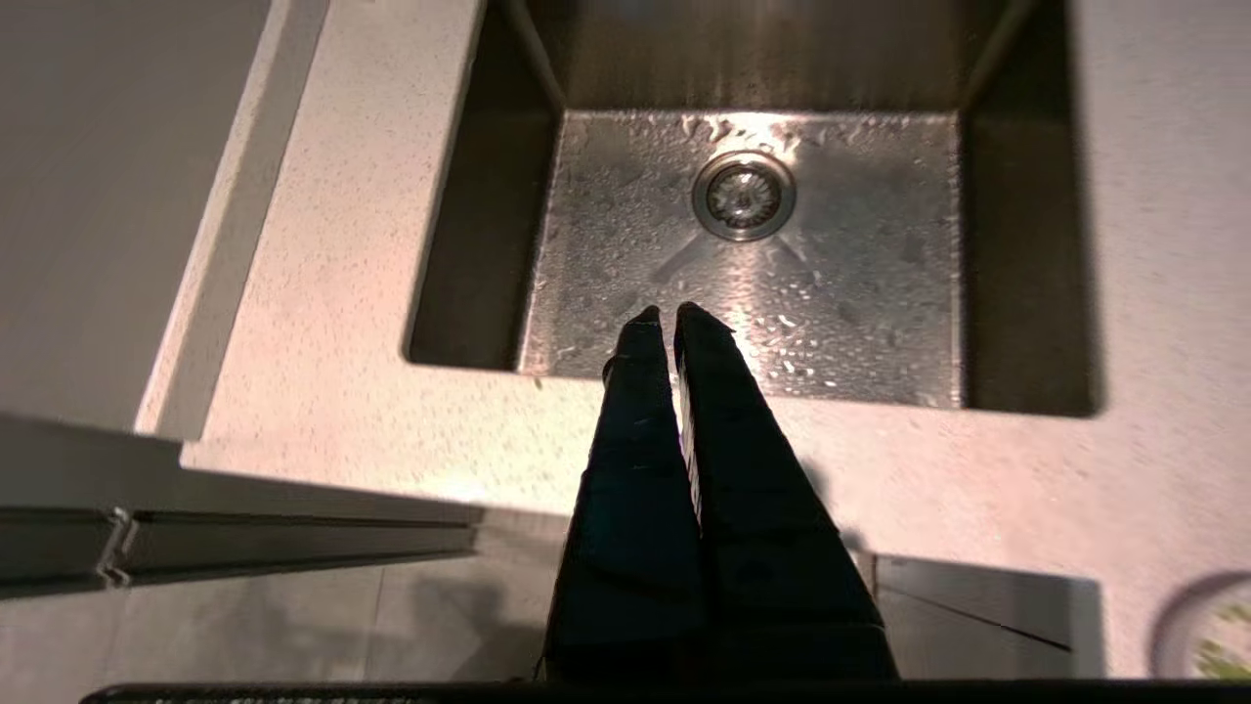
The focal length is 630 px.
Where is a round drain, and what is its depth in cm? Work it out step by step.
Position in the image: (745, 184)
Opposite edges: (692, 196), (794, 196)
Size in the image = 794 - 692 = 102 px
Physical size ≈ 11.3 cm
Depth = focal length · physical size / size in the image = 630 · 11.3 / 102 = 69.8 cm
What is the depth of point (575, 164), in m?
0.75
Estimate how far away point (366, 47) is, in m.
0.56
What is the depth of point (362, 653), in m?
1.32
